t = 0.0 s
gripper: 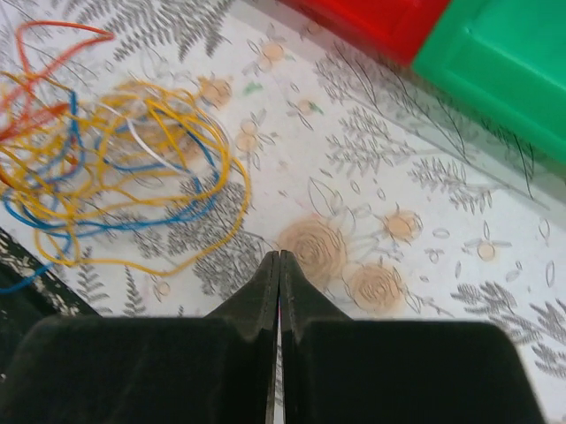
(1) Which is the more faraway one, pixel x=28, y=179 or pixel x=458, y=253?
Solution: Pixel x=28, y=179 is further.
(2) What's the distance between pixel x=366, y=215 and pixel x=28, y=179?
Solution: Close to 0.219 m.
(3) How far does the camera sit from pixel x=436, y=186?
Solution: The depth is 0.198 m.
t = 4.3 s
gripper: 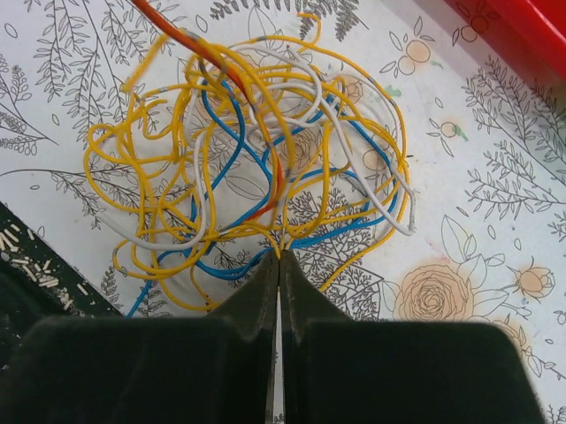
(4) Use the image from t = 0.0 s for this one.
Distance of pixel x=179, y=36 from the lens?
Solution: 0.225 m or so.
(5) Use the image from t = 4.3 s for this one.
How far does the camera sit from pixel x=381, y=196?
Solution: Approximately 0.174 m.
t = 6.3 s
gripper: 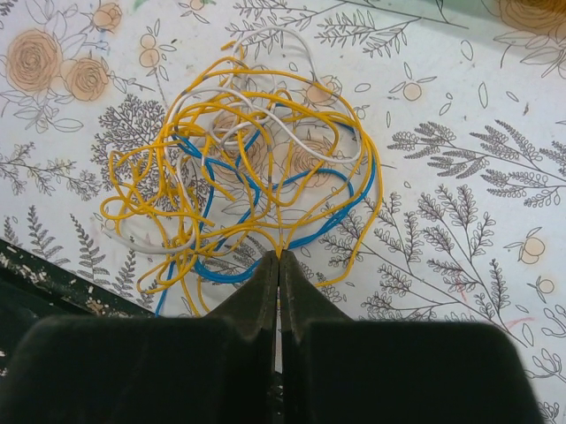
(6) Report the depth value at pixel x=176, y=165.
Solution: That's 0.197 m.
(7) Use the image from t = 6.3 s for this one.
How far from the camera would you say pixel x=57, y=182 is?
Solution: That's 0.214 m.
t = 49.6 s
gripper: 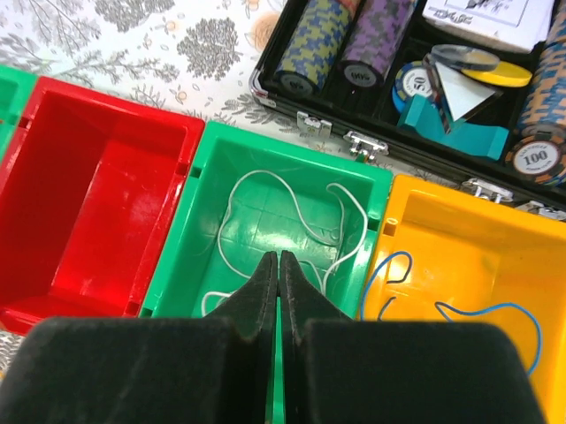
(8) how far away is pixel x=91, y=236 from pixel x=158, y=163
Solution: About 0.082 m, straight-line.
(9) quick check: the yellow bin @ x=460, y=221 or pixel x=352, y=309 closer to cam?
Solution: Going with pixel x=352, y=309.
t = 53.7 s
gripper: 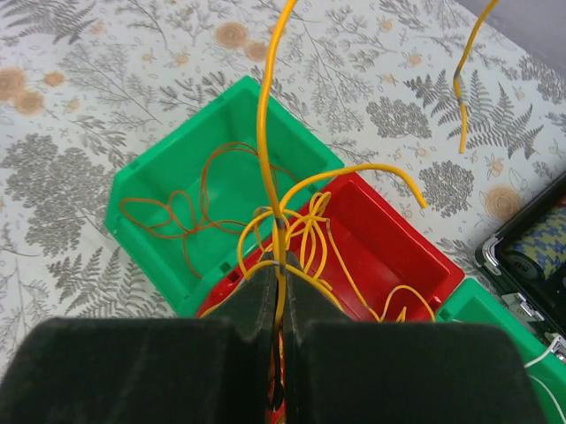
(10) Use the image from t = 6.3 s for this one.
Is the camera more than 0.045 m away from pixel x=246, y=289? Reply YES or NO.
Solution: YES.
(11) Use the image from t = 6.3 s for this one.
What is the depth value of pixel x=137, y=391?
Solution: Approximately 0.030 m.
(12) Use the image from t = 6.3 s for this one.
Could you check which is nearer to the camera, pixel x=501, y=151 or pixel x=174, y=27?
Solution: Pixel x=501, y=151, by the look of it.
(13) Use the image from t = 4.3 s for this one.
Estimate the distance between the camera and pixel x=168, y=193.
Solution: Around 0.167 m.
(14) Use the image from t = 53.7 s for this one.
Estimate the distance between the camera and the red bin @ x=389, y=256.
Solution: About 0.305 m from the camera.
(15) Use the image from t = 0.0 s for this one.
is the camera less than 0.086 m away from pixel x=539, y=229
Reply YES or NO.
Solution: NO.
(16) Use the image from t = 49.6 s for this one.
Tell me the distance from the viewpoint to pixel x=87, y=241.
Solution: 0.289 m or so.
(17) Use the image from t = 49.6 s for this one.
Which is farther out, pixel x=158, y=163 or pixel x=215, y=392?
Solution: Pixel x=158, y=163, by depth.
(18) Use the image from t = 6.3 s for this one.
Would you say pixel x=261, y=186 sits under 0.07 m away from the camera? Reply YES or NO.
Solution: NO.
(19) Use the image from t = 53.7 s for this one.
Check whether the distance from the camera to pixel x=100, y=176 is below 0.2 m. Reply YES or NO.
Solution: NO.
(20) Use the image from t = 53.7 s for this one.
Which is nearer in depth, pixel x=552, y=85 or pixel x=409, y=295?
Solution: Pixel x=409, y=295 is the nearer one.
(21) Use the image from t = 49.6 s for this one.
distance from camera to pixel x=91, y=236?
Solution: 0.289 m or so.
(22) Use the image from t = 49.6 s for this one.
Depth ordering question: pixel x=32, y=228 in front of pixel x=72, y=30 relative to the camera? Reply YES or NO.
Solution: YES.
